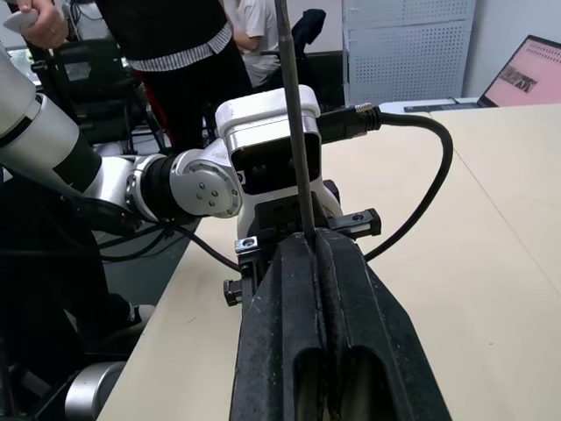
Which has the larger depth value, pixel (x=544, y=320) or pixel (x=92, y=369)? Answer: Probably pixel (x=92, y=369).
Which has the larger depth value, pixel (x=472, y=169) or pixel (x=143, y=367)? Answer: Probably pixel (x=472, y=169).
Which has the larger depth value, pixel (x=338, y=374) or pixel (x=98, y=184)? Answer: Probably pixel (x=98, y=184).
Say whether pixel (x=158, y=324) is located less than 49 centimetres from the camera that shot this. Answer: yep
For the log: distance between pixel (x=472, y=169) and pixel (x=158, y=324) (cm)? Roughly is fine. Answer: It comes to 49 centimetres.
